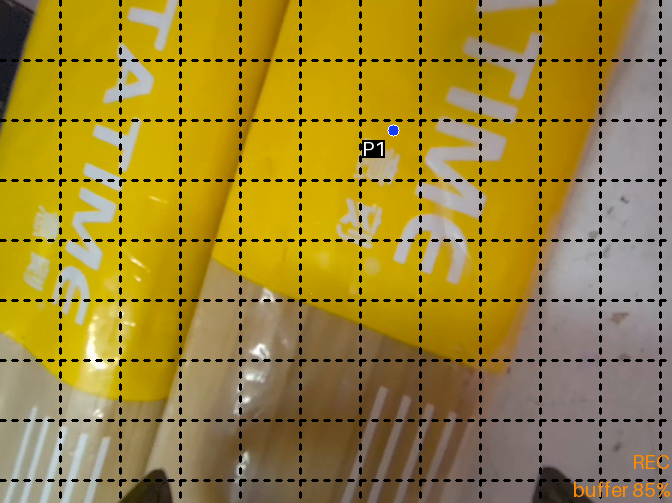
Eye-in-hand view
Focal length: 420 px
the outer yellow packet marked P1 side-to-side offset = 1.2 cm to the right
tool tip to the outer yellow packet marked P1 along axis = 3.5 cm
